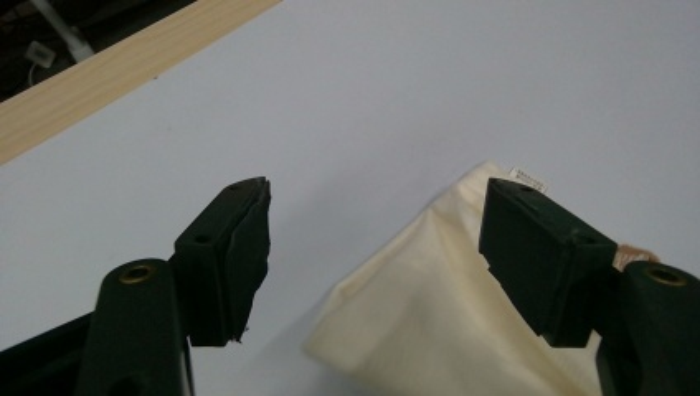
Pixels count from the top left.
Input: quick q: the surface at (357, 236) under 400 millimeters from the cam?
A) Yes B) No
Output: A
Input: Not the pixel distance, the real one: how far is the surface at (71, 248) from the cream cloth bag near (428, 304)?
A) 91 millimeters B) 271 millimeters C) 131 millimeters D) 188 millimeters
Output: D
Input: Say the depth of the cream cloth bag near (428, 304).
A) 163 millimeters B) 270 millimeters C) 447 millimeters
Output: A
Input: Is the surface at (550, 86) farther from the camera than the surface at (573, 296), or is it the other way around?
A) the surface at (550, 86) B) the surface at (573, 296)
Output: A
